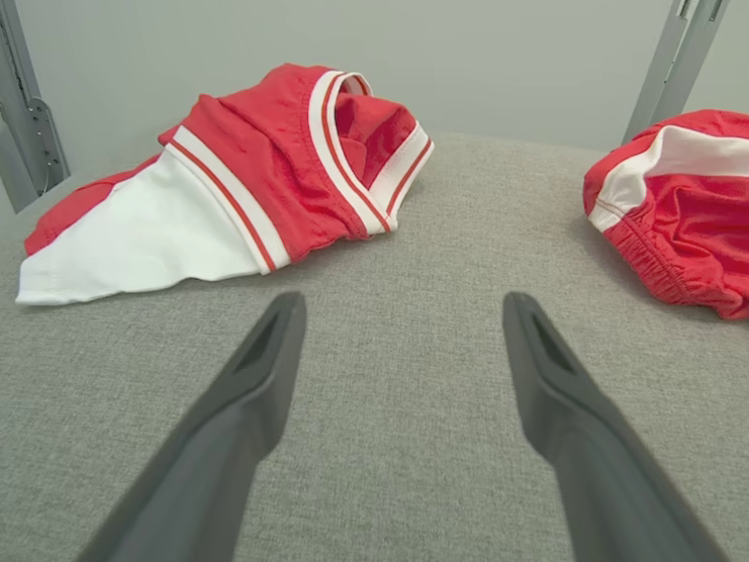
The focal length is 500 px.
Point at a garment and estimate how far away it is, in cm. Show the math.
Pixel: (282, 172)
Endpoints: (27, 254), (414, 121)
Apparent span = sqrt((414 - 27)^2 + (254 - 121)^2) = 409 px
Actual span ≈ 24.6 cm
Depth = focal length * actual span / apparent span = 500 * 24.6 / 409 = 30.1 cm
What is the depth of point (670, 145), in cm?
29.8
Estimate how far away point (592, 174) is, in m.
0.31
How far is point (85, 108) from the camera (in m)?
0.81
